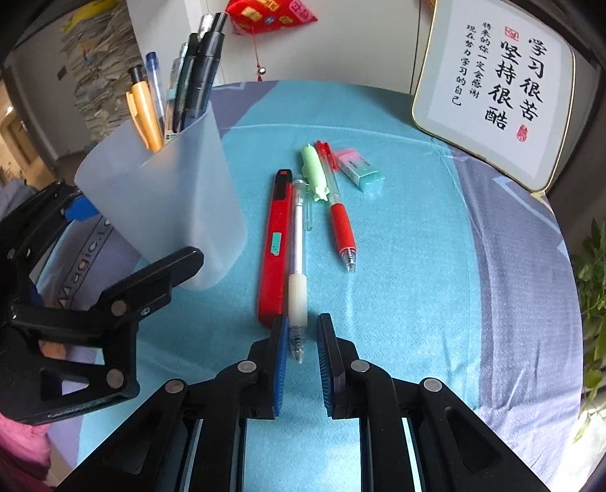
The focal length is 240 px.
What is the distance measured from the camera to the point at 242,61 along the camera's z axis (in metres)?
0.492

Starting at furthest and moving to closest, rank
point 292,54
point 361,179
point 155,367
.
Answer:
point 292,54 > point 361,179 > point 155,367

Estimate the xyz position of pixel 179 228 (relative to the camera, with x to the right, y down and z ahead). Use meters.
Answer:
(-0.056, -0.008, 0.099)

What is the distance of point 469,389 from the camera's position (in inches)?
3.65

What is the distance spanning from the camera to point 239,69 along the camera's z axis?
0.520 m

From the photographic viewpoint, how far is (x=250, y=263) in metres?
0.149

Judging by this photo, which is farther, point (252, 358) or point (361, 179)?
point (361, 179)

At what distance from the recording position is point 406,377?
104mm

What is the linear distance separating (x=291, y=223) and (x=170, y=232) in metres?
0.082

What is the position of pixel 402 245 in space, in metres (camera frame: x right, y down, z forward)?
(0.067, -0.001, 0.150)

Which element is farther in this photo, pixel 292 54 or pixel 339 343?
pixel 292 54

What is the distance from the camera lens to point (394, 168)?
193mm

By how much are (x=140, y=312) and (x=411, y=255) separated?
0.154m

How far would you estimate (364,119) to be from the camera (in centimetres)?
24.5

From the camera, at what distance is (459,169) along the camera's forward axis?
192 millimetres

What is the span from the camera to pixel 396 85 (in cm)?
44.8

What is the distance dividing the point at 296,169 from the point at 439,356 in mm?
176

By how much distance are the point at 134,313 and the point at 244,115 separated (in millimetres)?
278

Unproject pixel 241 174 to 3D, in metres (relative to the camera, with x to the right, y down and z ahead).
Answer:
(-0.054, -0.064, 0.200)

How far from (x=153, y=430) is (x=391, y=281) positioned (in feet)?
0.457

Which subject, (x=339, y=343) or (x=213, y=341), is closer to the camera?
(x=339, y=343)

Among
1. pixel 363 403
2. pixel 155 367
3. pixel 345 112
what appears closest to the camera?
pixel 363 403

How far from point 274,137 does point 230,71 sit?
1.713 ft
